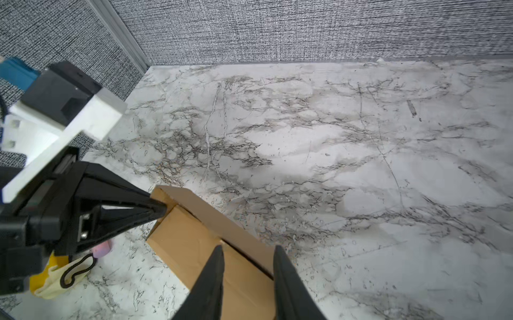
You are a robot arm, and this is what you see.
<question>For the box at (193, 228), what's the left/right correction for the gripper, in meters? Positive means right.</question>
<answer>-0.058</answer>
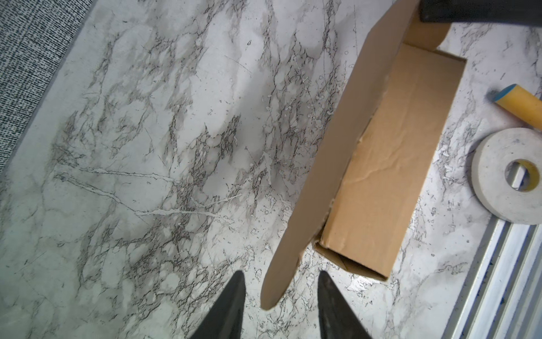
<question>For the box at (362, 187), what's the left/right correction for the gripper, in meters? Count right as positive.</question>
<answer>0.057</answer>
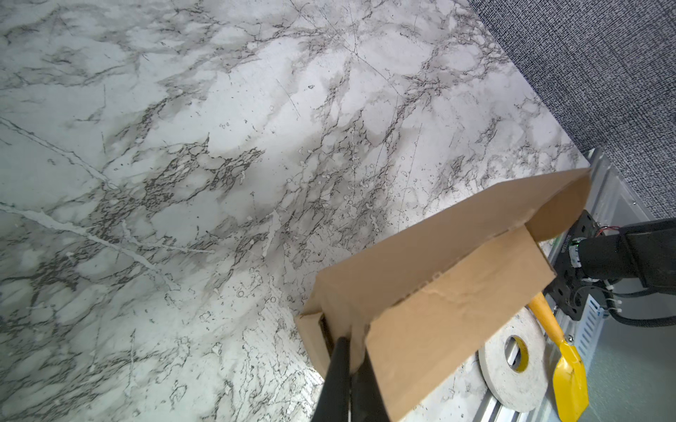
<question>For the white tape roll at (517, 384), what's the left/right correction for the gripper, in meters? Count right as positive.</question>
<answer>0.215</answer>
